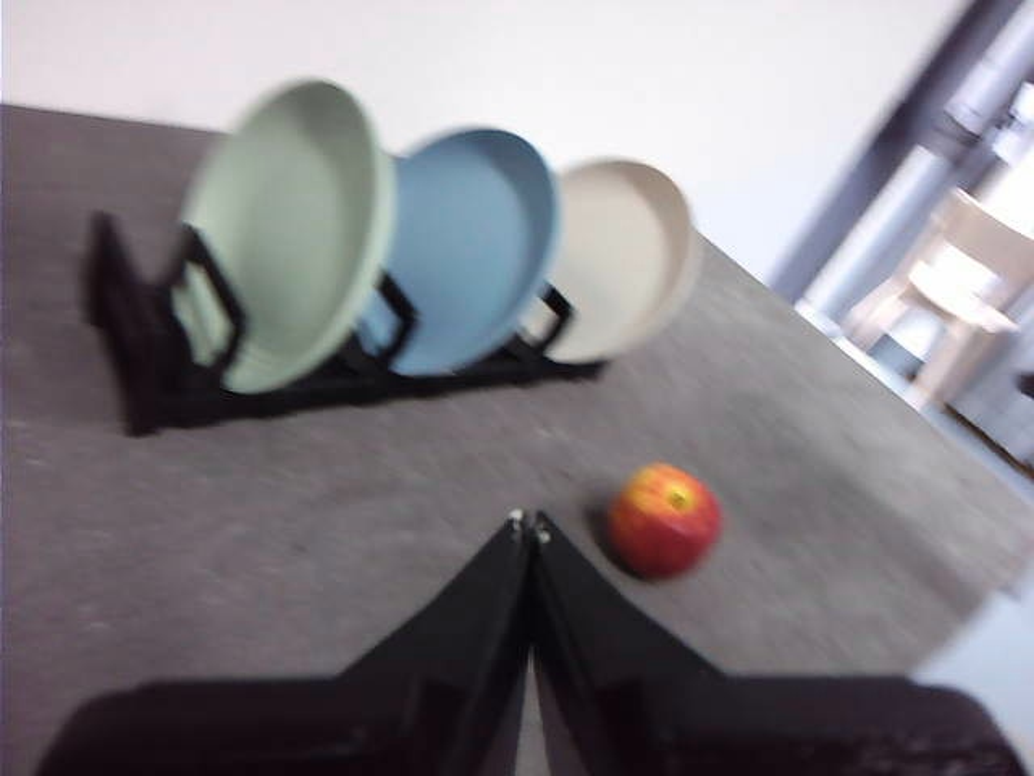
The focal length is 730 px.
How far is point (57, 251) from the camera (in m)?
0.520
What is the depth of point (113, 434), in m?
0.422
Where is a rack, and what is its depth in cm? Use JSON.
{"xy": [170, 388], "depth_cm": 43.4}
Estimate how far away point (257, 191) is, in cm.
50.2
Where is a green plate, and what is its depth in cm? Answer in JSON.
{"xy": [288, 206], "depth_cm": 49.0}
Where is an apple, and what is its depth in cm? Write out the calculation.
Pixel: (666, 516)
Edge pixels: (630, 566), (695, 480)
Span in the image = sqrt((695 - 630)**2 + (566 - 480)**2) = 108 px
Real span ~ 7.4 cm
Depth = focal length * real span / span in the image = 730 * 7.4 / 108 = 50.0 cm
